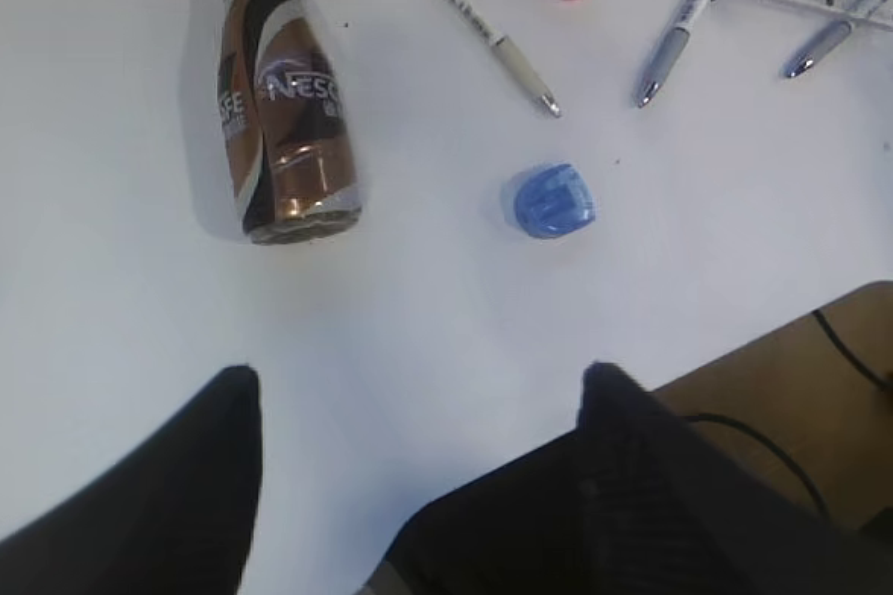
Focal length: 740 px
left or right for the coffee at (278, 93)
With the gripper as reference, the coffee at (278, 93) sits to the left.
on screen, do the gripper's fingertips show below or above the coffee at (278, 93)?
The gripper's fingertips appear below the coffee at (278, 93) in the 2D image.
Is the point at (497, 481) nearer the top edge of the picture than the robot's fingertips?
No.
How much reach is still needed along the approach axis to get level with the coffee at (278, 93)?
Counting only the direction the gripper points, the coffee at (278, 93) is ahead of the jaw tips by 23.1 cm.
